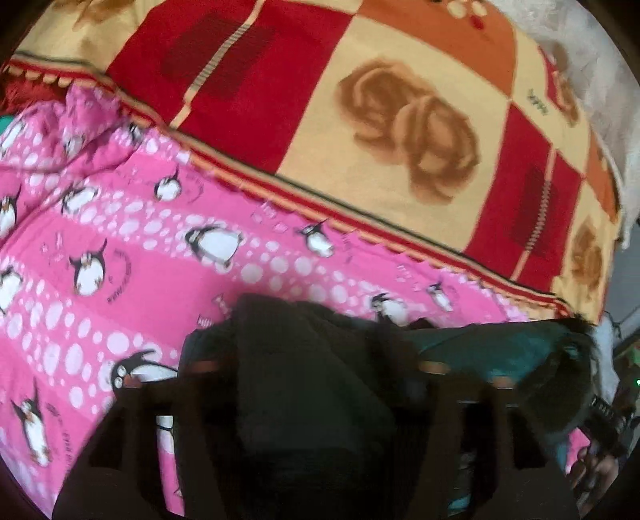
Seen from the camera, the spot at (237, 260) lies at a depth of 20.6 centimeters.
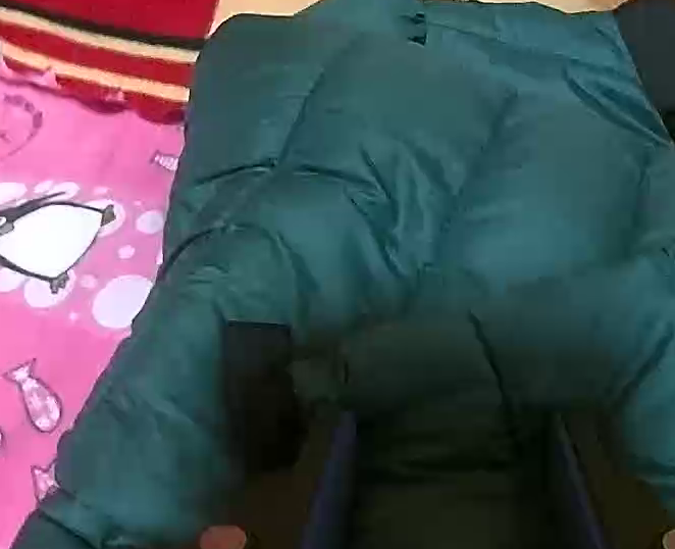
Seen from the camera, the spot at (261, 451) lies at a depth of 11.0 centimeters.
